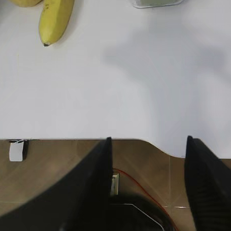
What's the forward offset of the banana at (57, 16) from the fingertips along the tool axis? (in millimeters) Approximately 278 millimeters.
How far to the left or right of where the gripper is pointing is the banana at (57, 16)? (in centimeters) Left 12.2 centimeters.
